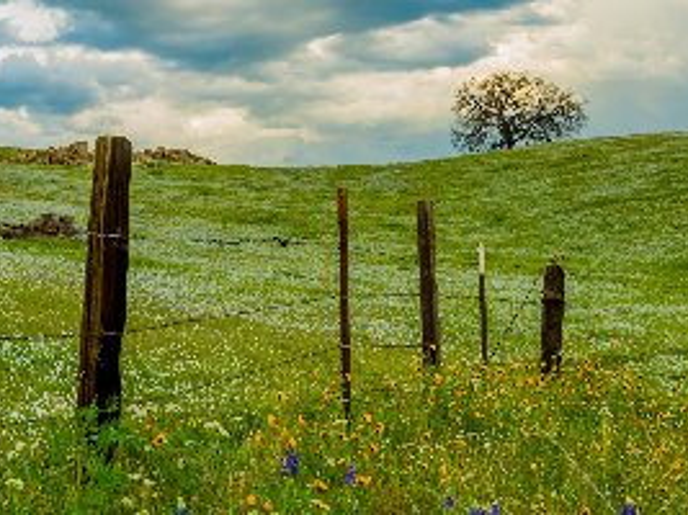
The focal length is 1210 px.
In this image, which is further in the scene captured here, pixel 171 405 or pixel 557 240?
pixel 557 240

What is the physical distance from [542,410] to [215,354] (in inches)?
459

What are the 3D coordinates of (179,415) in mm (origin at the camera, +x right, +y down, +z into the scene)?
(-2106, 2023, 15418)

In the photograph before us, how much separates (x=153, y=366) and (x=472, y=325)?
56.8ft

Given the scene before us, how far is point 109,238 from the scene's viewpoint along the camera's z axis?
9.90m

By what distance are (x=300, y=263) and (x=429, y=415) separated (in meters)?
43.0

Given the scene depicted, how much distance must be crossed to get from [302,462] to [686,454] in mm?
4819

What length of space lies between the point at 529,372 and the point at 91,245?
29.6 feet

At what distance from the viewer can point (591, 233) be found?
73618mm

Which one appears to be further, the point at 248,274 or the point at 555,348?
the point at 248,274

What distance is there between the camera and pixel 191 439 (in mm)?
11116

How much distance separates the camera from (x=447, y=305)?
4382cm

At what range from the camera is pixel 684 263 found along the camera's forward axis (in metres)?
62.3

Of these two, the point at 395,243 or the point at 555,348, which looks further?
the point at 395,243

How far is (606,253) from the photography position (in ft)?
218

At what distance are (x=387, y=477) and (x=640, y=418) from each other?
5715 millimetres

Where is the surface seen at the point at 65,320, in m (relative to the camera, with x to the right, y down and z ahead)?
(-6.60, 1.50, 28.52)

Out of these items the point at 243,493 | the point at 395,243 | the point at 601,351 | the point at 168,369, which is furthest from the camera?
the point at 395,243

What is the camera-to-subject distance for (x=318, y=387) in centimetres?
1761

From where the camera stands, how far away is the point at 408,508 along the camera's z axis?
34.2ft

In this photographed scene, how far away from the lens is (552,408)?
1538 centimetres

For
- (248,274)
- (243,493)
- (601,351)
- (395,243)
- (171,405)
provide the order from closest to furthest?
1. (243,493)
2. (171,405)
3. (601,351)
4. (248,274)
5. (395,243)

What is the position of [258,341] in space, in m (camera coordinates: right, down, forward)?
(-2.03, 2.00, 28.92)
